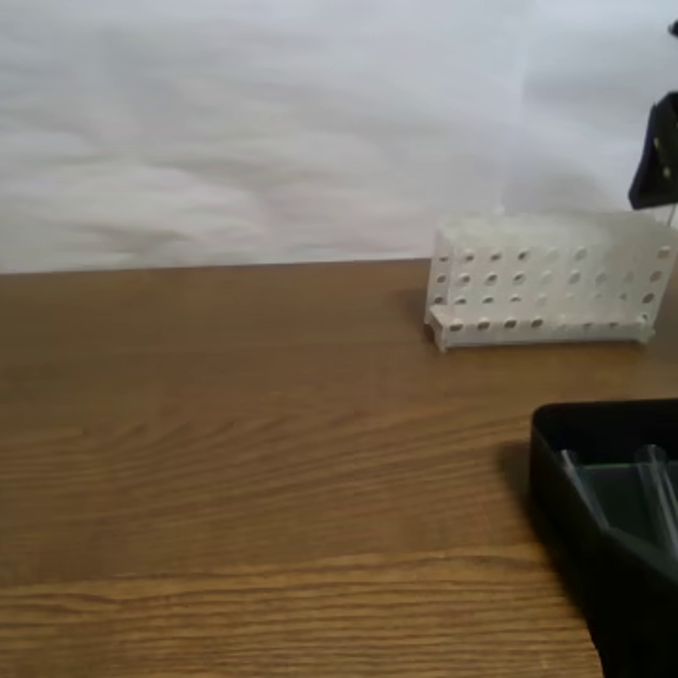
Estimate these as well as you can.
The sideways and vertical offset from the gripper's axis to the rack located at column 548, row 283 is 18 centimeters to the right and 10 centimeters down.
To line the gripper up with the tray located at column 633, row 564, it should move 5 centimeters to the right and 1 centimeter up.
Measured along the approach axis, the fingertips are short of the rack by 38 centimeters.
